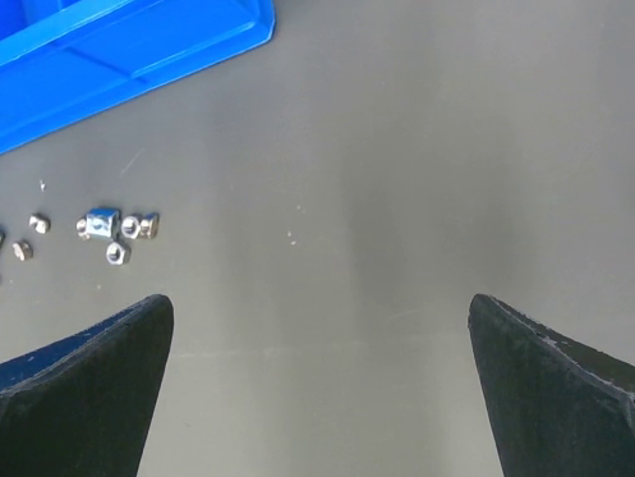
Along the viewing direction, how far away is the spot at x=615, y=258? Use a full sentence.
The spot at x=615, y=258 appears at a camera distance of 212mm.

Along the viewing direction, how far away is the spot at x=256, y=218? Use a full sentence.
The spot at x=256, y=218 appears at a camera distance of 275mm.

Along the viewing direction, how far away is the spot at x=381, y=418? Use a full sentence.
The spot at x=381, y=418 appears at a camera distance of 250mm.

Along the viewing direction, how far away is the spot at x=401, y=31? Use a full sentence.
The spot at x=401, y=31 appears at a camera distance of 246mm.

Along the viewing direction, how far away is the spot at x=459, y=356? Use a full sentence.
The spot at x=459, y=356 appears at a camera distance of 236mm.

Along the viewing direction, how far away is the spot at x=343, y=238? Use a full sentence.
The spot at x=343, y=238 appears at a camera distance of 257mm.

